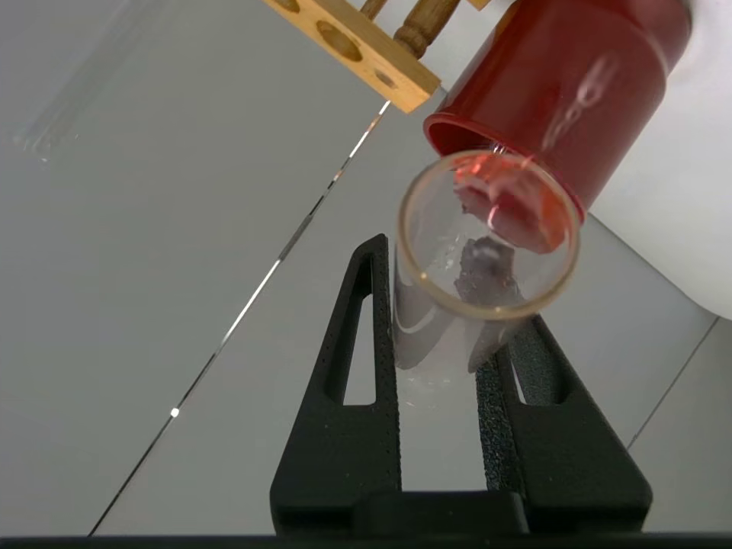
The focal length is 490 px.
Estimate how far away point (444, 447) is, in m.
0.473
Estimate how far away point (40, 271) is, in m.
0.370
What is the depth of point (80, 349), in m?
0.385
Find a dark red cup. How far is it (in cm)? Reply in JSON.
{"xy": [556, 94], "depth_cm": 17.9}
